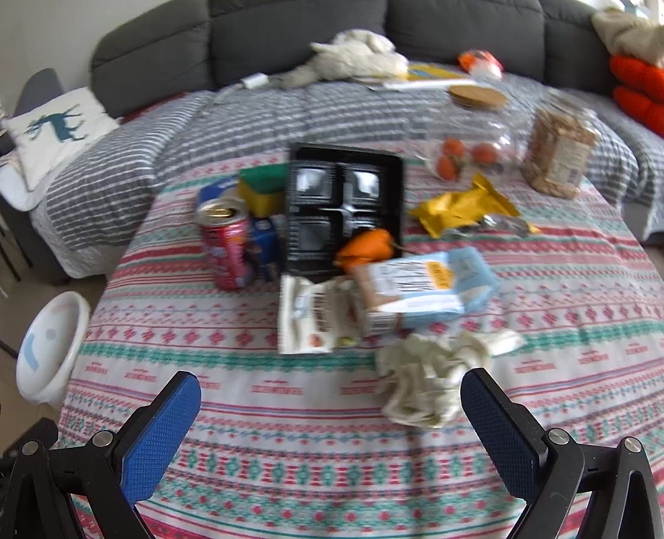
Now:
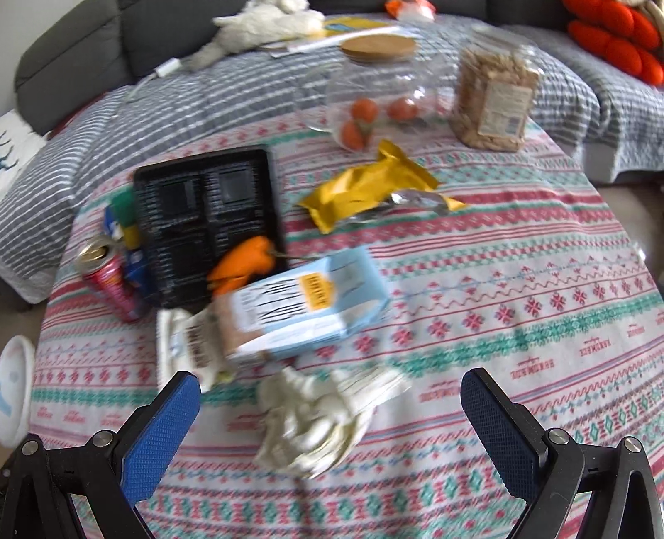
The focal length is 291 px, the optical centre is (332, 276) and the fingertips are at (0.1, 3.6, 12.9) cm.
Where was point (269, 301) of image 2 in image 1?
[403, 275]
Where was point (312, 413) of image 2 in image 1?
[450, 361]
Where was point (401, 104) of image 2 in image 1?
[483, 149]
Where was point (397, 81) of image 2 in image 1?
[489, 127]
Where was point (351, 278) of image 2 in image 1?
[467, 269]
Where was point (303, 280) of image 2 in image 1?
[428, 265]
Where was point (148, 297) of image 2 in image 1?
[264, 266]
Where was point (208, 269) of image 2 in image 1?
[334, 248]
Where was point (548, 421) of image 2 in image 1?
[605, 400]
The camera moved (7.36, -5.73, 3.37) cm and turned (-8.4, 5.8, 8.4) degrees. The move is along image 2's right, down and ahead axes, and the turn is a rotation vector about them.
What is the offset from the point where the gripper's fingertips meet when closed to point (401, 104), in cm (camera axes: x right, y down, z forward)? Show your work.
Match in image 1: (483, 149)
Lens distortion: too large to triangulate
Estimated depth ≈ 26.1 cm
Right of the camera ≈ 7.2 cm
Down from the camera ≈ -18.1 cm
From the fingertips = (right, down, depth) − fingertips = (7.2, -18.1, 26.1) − (0.1, 3.6, 12.9) = (7.1, -21.7, 13.2) cm
Would closing now pinch that exact spot? no
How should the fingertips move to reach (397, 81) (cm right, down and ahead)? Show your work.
Match in image 1: (489, 127)
Lens distortion: too large to triangulate
Estimated depth ≈ 24.1 cm
Right of the camera ≈ 6.7 cm
Down from the camera ≈ -19.8 cm
From the fingertips = (right, down, depth) − fingertips = (6.7, -19.8, 24.1) − (0.1, 3.6, 12.9) = (6.6, -23.4, 11.2) cm
Would closing now pinch that exact spot? no
